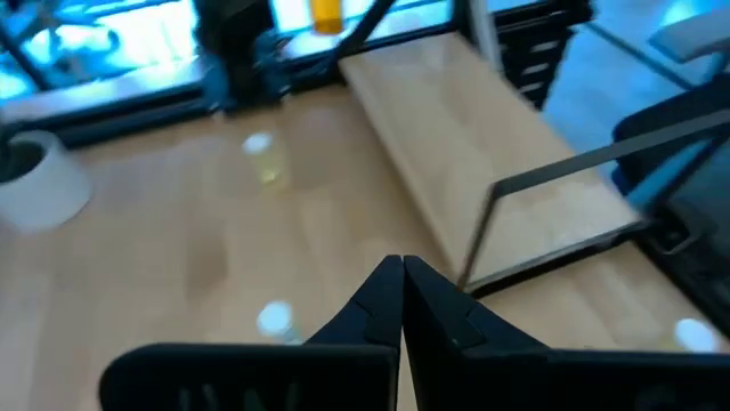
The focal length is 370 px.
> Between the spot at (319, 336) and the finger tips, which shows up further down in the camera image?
the spot at (319, 336)
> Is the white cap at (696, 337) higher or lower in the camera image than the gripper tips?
lower
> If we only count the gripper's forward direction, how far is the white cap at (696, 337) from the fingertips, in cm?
approx. 13 centimetres
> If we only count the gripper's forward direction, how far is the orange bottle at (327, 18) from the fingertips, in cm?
approx. 34 centimetres
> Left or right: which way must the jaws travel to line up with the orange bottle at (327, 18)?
left
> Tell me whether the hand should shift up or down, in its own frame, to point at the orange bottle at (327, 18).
up
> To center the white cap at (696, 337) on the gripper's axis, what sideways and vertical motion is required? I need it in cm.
right by 24 centimetres, then down by 13 centimetres
